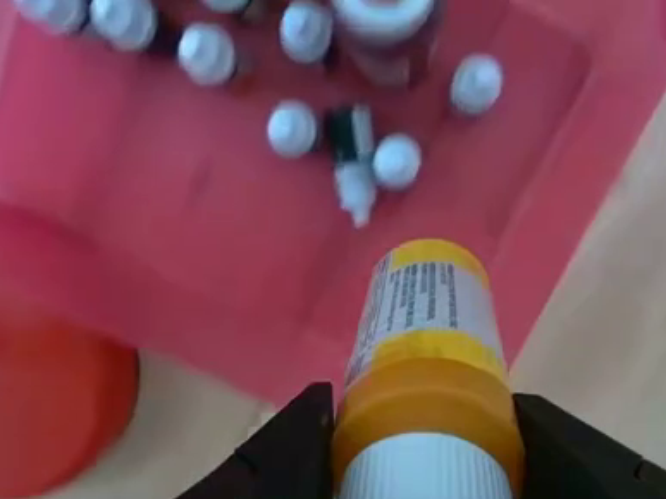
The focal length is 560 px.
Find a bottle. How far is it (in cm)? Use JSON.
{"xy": [427, 449], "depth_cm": 8.2}
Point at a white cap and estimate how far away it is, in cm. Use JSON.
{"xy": [205, 50], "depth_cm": 19.8}
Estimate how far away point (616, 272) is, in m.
0.25
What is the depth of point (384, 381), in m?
0.09
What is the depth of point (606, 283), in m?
0.25
